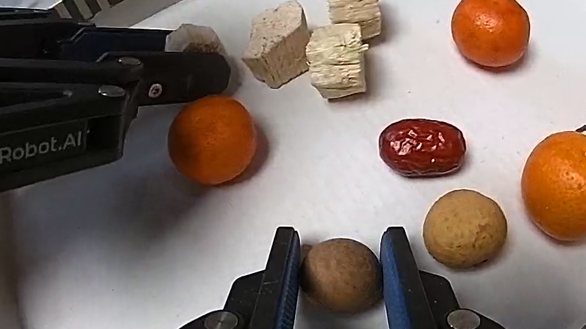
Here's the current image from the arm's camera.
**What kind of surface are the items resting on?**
A plain white surface

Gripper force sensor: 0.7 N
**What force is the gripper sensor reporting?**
The gripper sensor is reporting a force of 0.7 N.

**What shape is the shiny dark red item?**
It is oval, like a small rounded capsule.

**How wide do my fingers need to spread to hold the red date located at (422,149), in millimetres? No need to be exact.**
19

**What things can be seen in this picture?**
Orange fruits, round brown items, a red date, pale chunky blocks and black robot grippers

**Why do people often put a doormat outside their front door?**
It lets people wipe dirt and water off their shoes before going inside.

